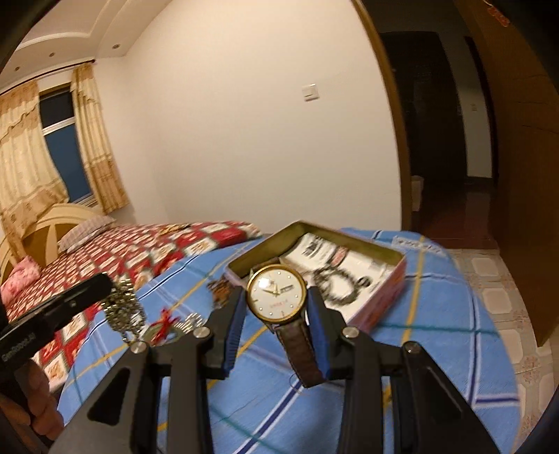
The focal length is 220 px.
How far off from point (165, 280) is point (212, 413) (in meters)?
0.280

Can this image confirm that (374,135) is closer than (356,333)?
No

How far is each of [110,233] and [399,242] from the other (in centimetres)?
161.1

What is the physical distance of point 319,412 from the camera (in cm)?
12.8

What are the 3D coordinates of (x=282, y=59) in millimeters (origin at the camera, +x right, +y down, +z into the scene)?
(56, -1070, 944)

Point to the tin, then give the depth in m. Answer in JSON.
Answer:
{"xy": [391, 279], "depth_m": 0.183}

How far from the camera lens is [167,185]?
1.984 m

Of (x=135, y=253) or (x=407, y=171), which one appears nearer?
(x=135, y=253)

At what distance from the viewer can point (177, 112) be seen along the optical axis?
1.468 m

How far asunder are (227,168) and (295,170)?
1.773 ft

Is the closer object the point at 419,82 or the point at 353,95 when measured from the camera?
the point at 353,95

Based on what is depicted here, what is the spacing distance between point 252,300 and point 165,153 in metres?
2.133

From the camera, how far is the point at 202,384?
0.161 feet

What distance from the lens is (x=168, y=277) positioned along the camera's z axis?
0.375 metres

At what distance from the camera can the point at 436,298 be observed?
0.178 metres

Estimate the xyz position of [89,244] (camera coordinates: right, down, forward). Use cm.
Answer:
(-135.5, 4.7, 114.5)

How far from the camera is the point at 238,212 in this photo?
171.5 centimetres

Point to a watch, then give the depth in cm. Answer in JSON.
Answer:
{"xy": [277, 292], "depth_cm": 11.2}

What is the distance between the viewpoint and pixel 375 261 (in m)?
0.253
